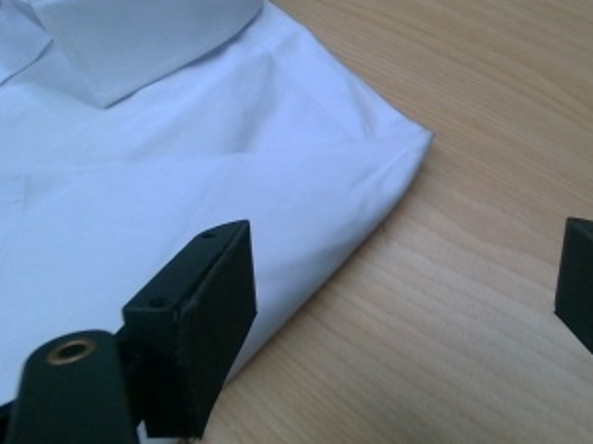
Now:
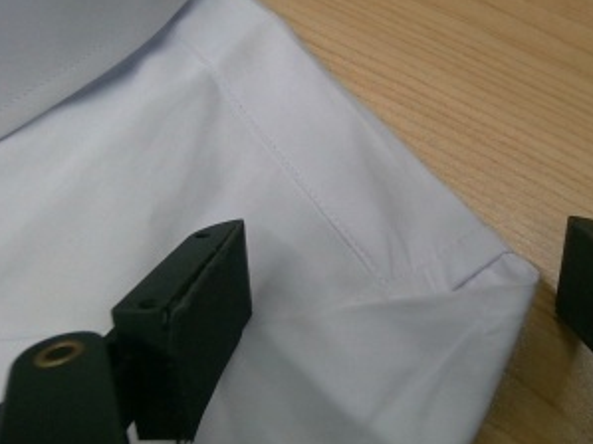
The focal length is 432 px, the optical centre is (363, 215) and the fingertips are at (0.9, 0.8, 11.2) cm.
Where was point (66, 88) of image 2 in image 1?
[184, 60]
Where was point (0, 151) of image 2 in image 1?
[149, 90]
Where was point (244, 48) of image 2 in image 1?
[287, 42]
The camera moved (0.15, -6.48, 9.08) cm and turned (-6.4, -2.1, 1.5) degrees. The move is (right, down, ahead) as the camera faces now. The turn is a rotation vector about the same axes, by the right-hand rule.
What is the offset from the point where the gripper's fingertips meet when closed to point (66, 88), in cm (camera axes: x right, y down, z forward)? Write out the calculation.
Match in image 1: (184, 60)
Lens distortion: small
Without the rotation = (184, 60) rotated by (6.4, 2.1, -1.5) degrees = (190, 11)
Shift in x = 190 - 66 = 124 px
Pixels from centre = 190 - 363 = -173 px
Depth = (focal length * move right - pixels from centre * move ahead) / shift = (432 * 0.15 - (-173) * 9.08) / 124 = (64.8 - (-1570.84)) / 124 = 1635.64 / 124 = 13.2 cm
Right of the camera = (x - centre x) * depth / focal length = (66 - 363) * 13.2 / 432 = -9.1 cm
Down from the camera = (y - centre y) * depth / focal length = (88 - 215) * 13.2 / 432 = -3.9 cm
From the fingertips = (right, down, depth) - fingertips = (-9.1, -3.9, 13.2) - (0.9, 0.8, 11.2) = (-10.0, -4.7, 2.0) cm
Between the fingers? no
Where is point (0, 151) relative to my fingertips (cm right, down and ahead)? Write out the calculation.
Match in image 1: (149, 90)
Lens distortion: small
Without the rotation = (149, 90) rotated by (6.4, 2.1, -1.5) degrees = (157, 44)
Shift in x = 157 - 0 = 157 px
Pixels from centre = 157 - 363 = -206 px
Depth = (focal length * move right - pixels from centre * move ahead) / shift = (432 * 0.15 - (-206) * 9.08) / 157 = (64.8 - (-1870.48)) / 157 = 1935.28 / 157 = 12.3 cm
Right of the camera = (x - centre x) * depth / focal length = (0 - 363) * 12.3 / 432 = -10.3 cm
Down from the camera = (y - centre y) * depth / focal length = (151 - 215) * 12.3 / 432 = -1.8 cm
From the fingertips = (right, down, depth) - fingertips = (-10.3, -1.8, 12.3) - (0.9, 0.8, 11.2) = (-11.2, -2.6, 1.1) cm
Between the fingers? no
